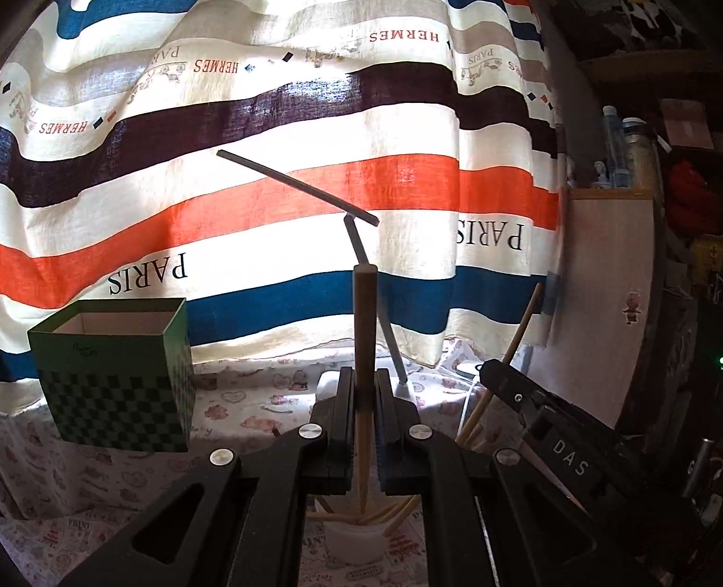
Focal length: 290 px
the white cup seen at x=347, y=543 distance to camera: 21 cm
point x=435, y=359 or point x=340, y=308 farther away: Point x=340, y=308
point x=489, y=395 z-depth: 17 cm
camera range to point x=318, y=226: 36 cm
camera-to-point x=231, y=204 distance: 34 cm
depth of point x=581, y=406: 33 cm
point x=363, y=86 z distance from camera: 29 cm
